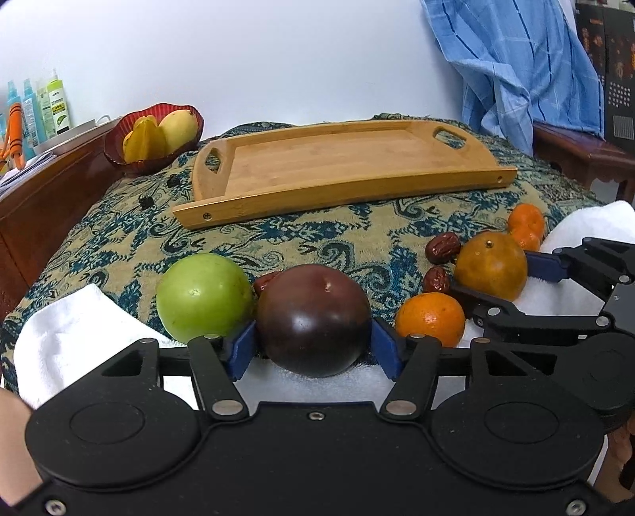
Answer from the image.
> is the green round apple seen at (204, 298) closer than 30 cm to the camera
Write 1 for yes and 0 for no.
1
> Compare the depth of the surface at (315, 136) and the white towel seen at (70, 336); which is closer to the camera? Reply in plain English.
It looks like the white towel seen at (70, 336) is nearer.
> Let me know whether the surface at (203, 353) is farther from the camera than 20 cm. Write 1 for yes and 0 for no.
0
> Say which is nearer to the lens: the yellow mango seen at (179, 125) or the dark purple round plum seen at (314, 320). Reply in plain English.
The dark purple round plum, it seems.
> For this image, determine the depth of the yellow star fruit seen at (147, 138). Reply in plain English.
43.2 cm or so.
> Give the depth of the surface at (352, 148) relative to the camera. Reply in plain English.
40.6 cm.
